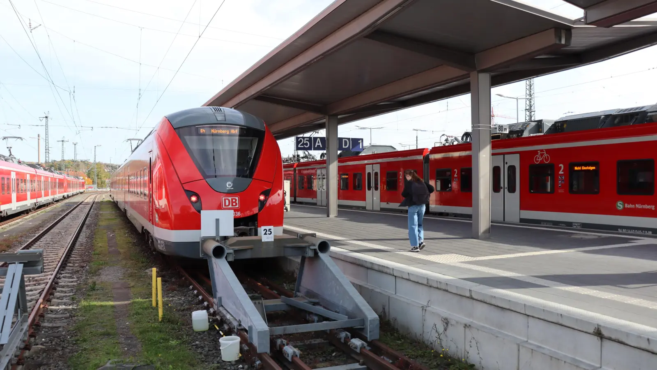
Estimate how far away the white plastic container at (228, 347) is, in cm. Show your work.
Edges: (229, 335), (229, 361)
True size ≈ 29.3 cm
Apparent size = 361 − 335 = 26 px
Focal length ≈ 460 px
Depth = focal length × true size ÷ apparent size = 460 × 29.3 ÷ 26 = 518.4 cm
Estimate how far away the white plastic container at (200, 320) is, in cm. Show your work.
Edges: (200, 310), (200, 331)
True size ≈ 29.1 cm
Apparent size = 331 − 310 = 21 px
Depth = focal length × true size ÷ apparent size = 460 × 29.1 ÷ 21 = 637.4 cm
